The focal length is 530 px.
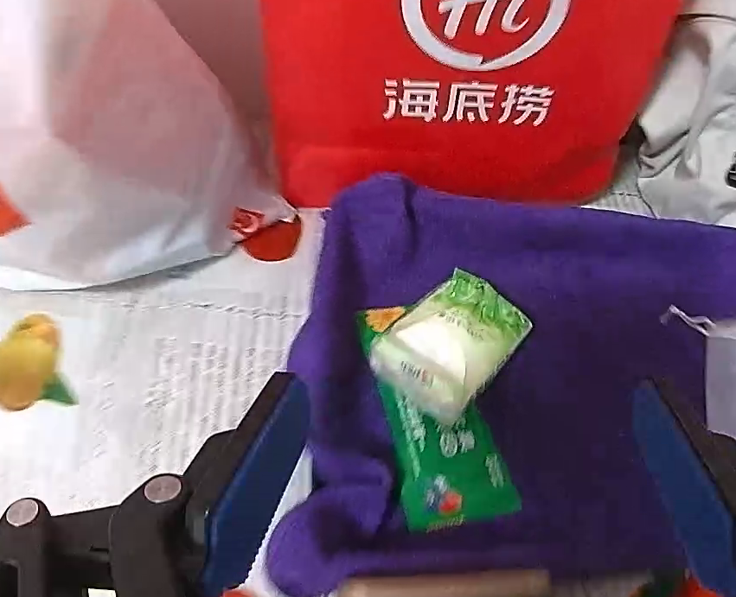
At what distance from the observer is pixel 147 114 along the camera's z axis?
0.23 m

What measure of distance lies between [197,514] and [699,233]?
346 mm

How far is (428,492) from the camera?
9.40 inches

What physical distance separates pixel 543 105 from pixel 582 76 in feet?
0.10

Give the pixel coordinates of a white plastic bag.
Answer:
(15, 57)

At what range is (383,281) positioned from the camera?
30.9cm

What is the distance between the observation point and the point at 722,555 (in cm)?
6.1

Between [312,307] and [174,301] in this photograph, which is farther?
[174,301]

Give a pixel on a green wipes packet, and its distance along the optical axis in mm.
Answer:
[451, 463], 247 mm

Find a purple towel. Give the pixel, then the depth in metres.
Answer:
(585, 299), 0.310 metres

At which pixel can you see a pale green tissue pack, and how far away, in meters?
(451, 342), 0.250 meters

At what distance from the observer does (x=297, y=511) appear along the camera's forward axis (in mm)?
202

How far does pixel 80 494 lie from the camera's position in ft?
0.78

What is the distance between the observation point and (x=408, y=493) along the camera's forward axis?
9.38 inches

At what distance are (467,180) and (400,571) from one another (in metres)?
0.23

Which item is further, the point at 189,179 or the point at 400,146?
the point at 400,146

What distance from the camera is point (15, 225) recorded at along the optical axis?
221mm

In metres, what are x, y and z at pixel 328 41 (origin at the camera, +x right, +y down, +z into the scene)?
(-0.025, -0.130, 0.249)

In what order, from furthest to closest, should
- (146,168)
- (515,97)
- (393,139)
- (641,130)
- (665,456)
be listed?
(641,130)
(393,139)
(515,97)
(146,168)
(665,456)

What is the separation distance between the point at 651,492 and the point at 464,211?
0.19 m

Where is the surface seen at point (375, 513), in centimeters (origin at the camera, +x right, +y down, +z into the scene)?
(0.0, 9.5, 22.3)
